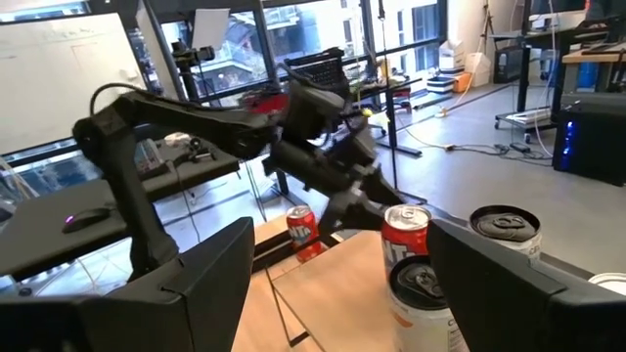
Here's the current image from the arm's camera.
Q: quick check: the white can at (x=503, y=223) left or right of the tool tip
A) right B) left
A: A) right
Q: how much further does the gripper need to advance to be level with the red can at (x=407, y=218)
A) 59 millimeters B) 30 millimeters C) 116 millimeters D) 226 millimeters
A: D) 226 millimeters
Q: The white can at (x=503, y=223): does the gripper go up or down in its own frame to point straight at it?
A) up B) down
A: B) down
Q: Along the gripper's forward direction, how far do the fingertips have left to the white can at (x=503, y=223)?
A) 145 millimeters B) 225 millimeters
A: A) 145 millimeters
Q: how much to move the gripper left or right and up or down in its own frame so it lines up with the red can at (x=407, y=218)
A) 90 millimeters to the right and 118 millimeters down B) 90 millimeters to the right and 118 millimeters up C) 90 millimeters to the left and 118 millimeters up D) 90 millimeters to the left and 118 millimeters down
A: A) 90 millimeters to the right and 118 millimeters down
